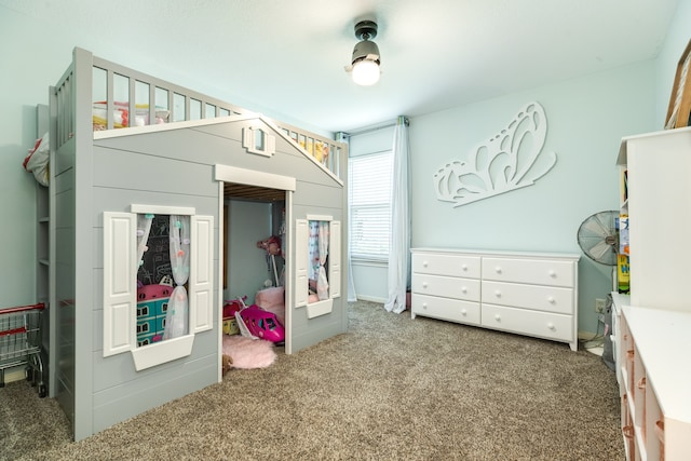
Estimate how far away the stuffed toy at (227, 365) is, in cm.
234.8
